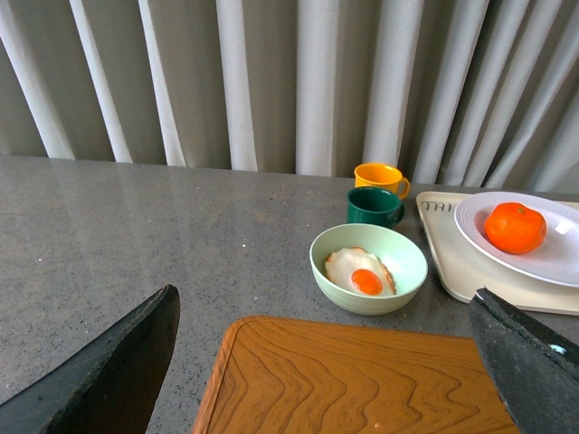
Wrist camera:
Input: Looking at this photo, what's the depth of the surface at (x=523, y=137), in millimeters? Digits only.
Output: 624
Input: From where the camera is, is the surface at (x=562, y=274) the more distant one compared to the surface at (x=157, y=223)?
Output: no
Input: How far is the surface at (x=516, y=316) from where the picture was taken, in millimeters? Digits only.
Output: 84
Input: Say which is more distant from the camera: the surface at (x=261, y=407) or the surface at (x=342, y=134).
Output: surface at (x=342, y=134)
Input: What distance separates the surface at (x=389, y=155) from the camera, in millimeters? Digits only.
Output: 657
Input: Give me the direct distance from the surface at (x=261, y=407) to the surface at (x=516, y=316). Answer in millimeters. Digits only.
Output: 266
